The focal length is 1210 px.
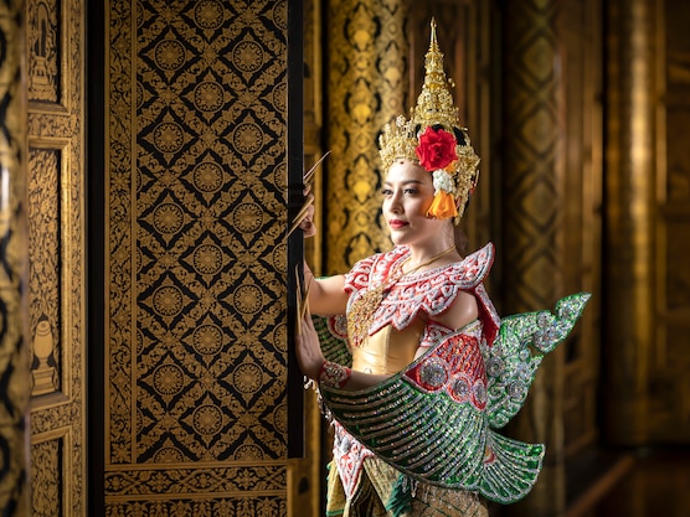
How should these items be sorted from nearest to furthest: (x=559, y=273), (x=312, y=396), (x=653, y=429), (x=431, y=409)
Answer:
(x=431, y=409) < (x=312, y=396) < (x=559, y=273) < (x=653, y=429)

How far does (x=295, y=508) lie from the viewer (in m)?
4.39

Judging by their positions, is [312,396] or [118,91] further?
[312,396]

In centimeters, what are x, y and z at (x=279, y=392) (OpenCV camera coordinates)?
(-17, 35, 315)

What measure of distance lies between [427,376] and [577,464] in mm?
3926

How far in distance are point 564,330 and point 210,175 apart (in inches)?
43.7

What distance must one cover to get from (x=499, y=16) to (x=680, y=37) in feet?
7.38

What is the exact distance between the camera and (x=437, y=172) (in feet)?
10.2

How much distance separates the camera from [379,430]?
118 inches

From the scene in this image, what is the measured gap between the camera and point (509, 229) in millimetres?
5420

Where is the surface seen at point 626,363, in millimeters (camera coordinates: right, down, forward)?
(1695, 636, 7288)

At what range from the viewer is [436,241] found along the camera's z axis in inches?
126

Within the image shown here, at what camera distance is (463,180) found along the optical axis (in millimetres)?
3194

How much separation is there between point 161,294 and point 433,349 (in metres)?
0.73

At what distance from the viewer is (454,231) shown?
332 centimetres

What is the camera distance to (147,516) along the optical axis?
3.18 metres

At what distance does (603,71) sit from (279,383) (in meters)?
4.73

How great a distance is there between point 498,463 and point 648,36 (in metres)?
4.67

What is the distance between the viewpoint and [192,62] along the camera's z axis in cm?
314

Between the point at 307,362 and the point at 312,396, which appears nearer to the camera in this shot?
the point at 307,362

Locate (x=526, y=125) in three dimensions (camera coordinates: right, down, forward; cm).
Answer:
(81, -59, 535)

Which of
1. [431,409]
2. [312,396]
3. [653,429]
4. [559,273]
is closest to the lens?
[431,409]

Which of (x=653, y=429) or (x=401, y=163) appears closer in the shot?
(x=401, y=163)
